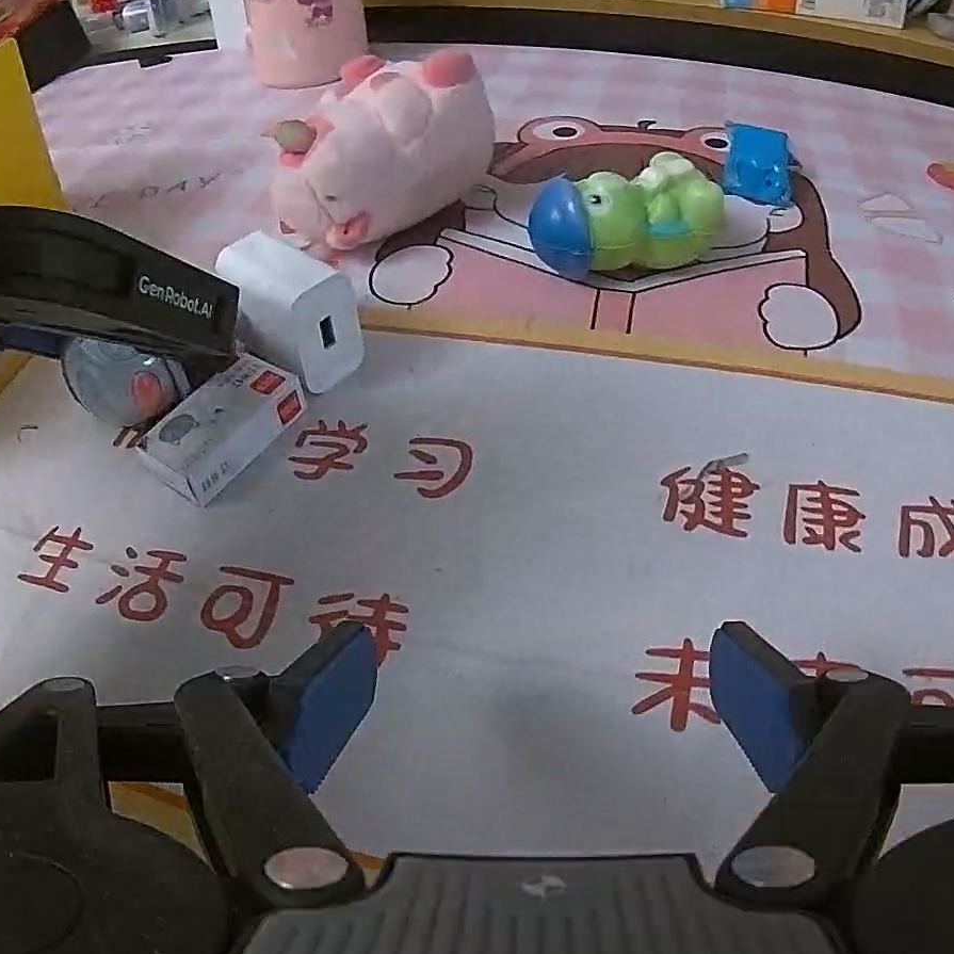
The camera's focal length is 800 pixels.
Which would be easier to squeeze onto a nearly full shelf, the box at column 208, row 439 or the pink pig toy at column 398, row 136? -> the box
If the pink pig toy at column 398, row 136 were slid straight toward the green frog toy at column 605, row 223, would it move right or left across the image? -> right
In the camera view, does sliding the green frog toy at column 605, row 223 away from the pink pig toy at column 398, row 136 mean moving it right or left? -> right
Which would be more likely to stick out past the edges of a small coaster if placed on it, the pink pig toy at column 398, row 136 or the box at column 208, row 439? -> the pink pig toy
